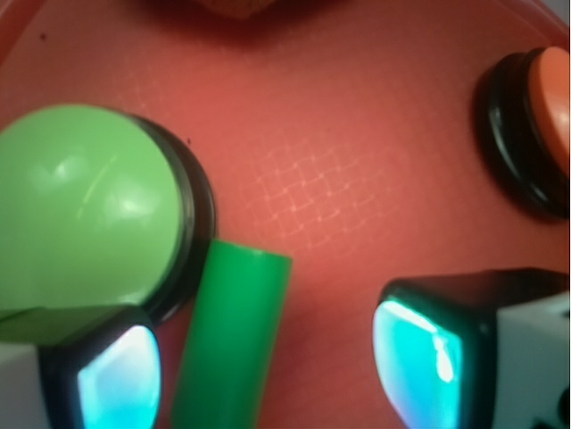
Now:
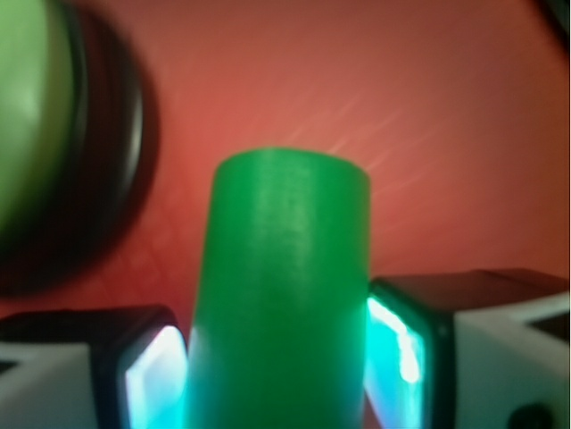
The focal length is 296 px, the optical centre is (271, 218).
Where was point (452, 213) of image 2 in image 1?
[420, 271]
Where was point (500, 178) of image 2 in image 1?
[455, 248]
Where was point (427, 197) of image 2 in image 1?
[404, 258]
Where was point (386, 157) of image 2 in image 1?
[379, 227]
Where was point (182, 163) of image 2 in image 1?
[232, 214]
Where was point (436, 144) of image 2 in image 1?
[414, 220]
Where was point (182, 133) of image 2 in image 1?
[234, 192]
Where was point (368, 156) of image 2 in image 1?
[367, 225]
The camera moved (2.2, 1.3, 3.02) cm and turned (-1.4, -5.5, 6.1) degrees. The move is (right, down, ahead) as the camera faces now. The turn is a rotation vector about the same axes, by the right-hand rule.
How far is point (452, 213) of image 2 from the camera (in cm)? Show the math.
Same point in image 1: (420, 271)
Lens distortion: too large to triangulate
Estimated depth ≈ 8.4 cm
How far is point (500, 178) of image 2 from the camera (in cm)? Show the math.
Same point in image 1: (455, 248)
Lens distortion: too large to triangulate
Estimated depth ≈ 8.4 cm
